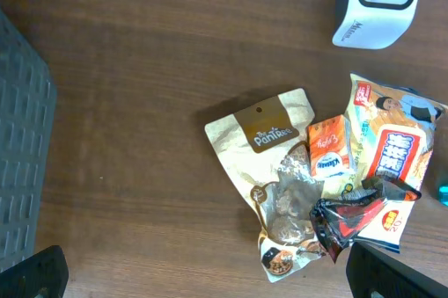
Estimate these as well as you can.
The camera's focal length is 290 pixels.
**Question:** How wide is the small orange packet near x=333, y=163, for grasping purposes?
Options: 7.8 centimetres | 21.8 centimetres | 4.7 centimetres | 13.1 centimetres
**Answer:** 4.7 centimetres

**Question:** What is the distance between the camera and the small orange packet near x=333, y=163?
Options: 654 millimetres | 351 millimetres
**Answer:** 351 millimetres

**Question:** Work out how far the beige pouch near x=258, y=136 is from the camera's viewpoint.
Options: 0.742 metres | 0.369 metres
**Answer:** 0.369 metres

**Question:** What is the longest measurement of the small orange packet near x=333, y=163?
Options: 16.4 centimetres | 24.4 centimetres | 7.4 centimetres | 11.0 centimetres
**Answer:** 7.4 centimetres

